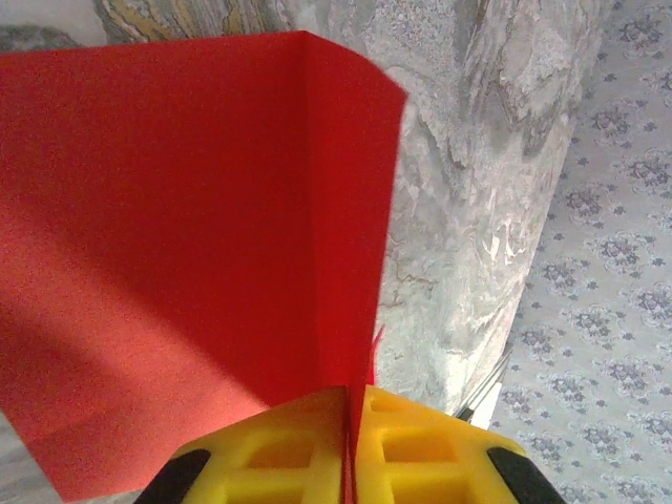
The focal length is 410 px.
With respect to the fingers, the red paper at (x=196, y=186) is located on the left.
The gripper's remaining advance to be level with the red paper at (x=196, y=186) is 2.7 cm.
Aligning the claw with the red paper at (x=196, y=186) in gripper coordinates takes 3.6 cm to the left and 4.3 cm up.
